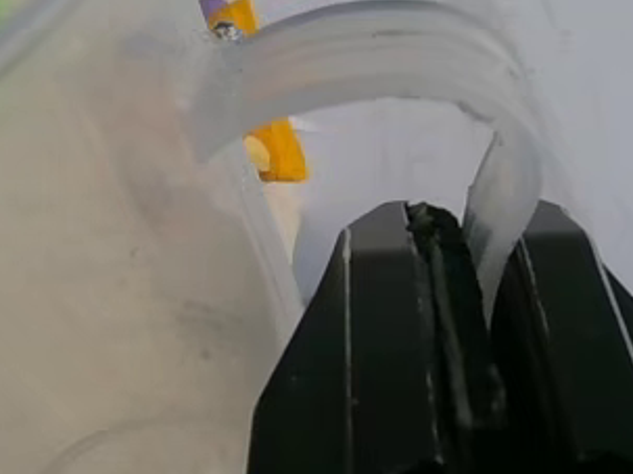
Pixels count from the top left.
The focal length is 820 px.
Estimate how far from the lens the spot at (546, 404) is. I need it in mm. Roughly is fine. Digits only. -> 60
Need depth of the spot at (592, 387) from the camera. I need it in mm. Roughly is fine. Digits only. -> 60
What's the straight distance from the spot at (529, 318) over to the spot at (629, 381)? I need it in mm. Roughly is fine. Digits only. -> 9
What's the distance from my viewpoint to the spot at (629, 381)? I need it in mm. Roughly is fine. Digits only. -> 61
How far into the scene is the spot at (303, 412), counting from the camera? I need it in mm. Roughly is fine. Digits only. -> 63
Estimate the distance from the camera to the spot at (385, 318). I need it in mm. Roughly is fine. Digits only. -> 66
